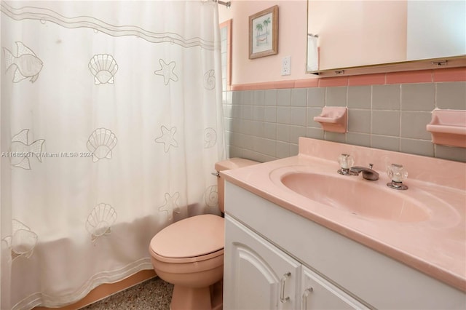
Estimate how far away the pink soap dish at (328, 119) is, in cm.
106.1
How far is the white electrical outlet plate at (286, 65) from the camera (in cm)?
127.9
